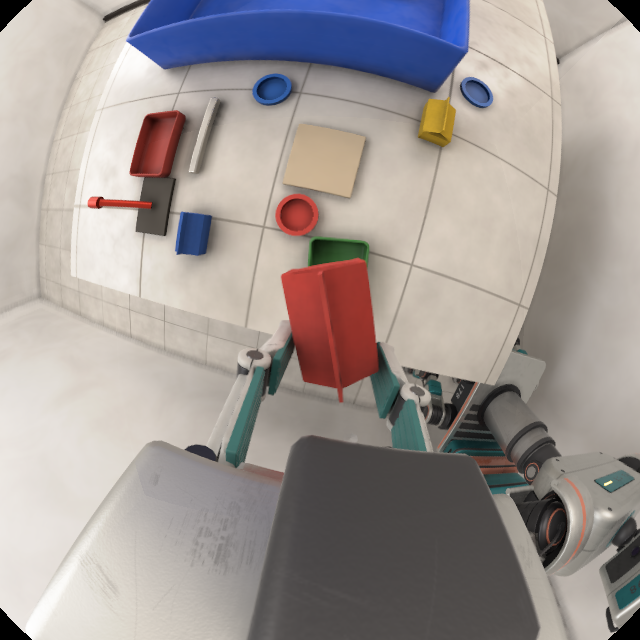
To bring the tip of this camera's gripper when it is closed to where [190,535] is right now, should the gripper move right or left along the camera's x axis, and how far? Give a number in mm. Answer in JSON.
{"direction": "left", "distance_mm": 31}

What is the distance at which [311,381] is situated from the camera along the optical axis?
0.516 feet

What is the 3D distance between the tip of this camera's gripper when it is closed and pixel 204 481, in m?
0.13

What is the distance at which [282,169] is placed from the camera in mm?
365

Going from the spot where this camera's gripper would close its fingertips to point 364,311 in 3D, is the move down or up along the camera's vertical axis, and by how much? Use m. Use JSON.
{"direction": "up", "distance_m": 0.030}

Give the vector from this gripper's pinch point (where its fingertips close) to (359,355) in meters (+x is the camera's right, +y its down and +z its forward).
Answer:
(0.013, -0.005, -0.023)

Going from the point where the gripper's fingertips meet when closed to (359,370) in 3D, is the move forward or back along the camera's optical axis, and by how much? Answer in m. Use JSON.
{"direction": "back", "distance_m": 0.021}

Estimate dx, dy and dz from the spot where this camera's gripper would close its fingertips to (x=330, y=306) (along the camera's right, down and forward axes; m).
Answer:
(-0.004, -0.032, -0.038)

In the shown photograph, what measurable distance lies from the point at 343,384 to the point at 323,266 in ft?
0.22

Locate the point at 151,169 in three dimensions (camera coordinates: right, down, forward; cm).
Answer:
(-32.1, -28.7, 36.3)

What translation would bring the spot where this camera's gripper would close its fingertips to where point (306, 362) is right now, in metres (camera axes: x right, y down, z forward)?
(-0.018, 0.000, -0.016)

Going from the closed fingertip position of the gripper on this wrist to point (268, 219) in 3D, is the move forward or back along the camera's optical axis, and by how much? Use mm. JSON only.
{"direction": "forward", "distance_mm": 222}

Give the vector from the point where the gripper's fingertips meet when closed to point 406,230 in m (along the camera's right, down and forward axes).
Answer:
(0.130, -0.169, 0.214)

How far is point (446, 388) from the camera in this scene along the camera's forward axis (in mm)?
1374

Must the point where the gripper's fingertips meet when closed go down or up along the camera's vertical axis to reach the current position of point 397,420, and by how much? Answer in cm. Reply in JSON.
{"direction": "down", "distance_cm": 2.6}

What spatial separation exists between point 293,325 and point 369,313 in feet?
0.14

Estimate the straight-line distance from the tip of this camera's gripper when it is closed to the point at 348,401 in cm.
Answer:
134.7

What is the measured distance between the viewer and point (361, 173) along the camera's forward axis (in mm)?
360

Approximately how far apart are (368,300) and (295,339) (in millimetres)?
48

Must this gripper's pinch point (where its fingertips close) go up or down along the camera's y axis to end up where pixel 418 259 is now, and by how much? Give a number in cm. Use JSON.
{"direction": "up", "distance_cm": 12.5}
